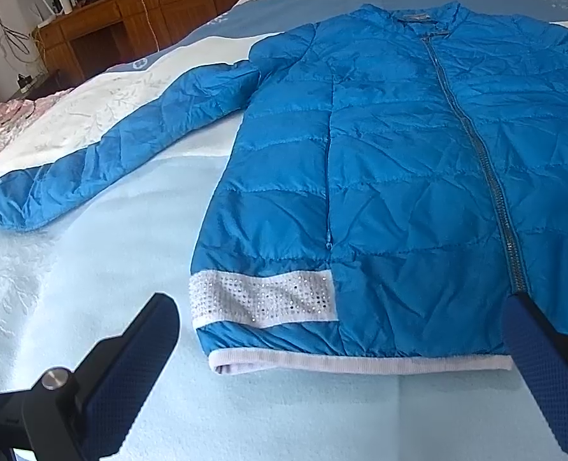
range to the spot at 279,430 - 0.210 m
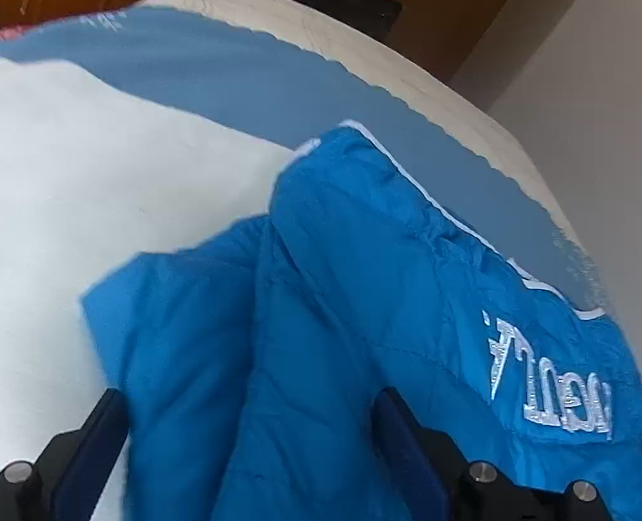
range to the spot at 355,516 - 0.092 m
